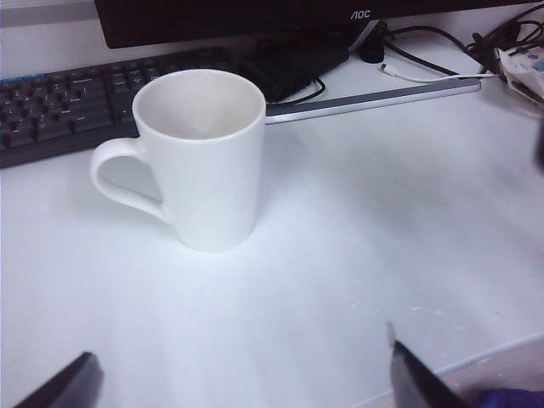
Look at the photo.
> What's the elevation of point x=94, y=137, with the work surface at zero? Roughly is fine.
Its height is 2 cm.
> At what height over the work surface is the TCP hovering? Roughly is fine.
The tips are 17 cm up.
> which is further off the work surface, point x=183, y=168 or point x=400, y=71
It's point x=183, y=168.
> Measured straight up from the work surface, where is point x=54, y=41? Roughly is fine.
Its height is 5 cm.
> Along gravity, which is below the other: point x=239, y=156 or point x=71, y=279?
It's point x=71, y=279.
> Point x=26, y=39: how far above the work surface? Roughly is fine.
Its height is 6 cm.
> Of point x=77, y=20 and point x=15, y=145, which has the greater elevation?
Point x=77, y=20 is higher.
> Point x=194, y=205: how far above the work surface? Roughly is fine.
Its height is 6 cm.
